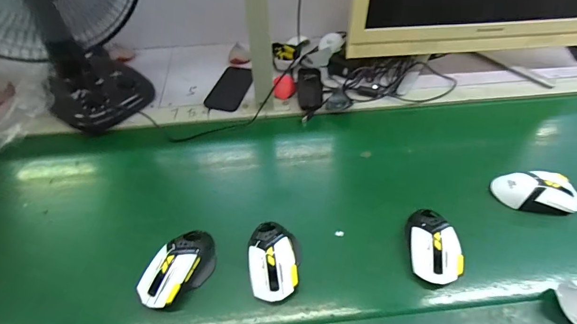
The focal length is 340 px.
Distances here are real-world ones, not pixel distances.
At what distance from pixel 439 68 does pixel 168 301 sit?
699 millimetres

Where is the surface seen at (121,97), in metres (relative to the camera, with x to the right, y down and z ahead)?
(-0.330, -0.128, 0.663)

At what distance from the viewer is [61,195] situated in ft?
1.83

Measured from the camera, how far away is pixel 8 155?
2.066 ft

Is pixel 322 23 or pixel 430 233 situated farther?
pixel 322 23

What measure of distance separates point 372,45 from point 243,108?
0.934 ft

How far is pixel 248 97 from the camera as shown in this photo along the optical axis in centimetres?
70.1

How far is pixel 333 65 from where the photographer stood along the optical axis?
74.0 centimetres

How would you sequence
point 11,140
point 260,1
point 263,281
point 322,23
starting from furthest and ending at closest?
point 322,23, point 11,140, point 260,1, point 263,281

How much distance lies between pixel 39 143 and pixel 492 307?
2.730 ft

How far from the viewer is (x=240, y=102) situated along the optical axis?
698mm

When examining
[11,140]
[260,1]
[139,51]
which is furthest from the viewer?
[139,51]

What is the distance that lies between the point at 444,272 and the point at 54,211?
1.979 ft

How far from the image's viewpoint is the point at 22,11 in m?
0.51

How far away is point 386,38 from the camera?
2.167 feet

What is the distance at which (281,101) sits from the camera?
69.2 centimetres

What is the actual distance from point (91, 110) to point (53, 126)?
106 millimetres

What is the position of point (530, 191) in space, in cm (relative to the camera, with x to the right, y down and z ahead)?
(37.5, 4.6, 52.2)

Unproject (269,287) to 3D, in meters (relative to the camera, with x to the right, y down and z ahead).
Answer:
(-0.025, 0.165, 0.441)

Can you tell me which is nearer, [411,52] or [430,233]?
[430,233]

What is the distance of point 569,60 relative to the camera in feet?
2.59

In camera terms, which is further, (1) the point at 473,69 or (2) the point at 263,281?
(1) the point at 473,69

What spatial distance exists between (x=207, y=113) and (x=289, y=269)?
14.56 inches
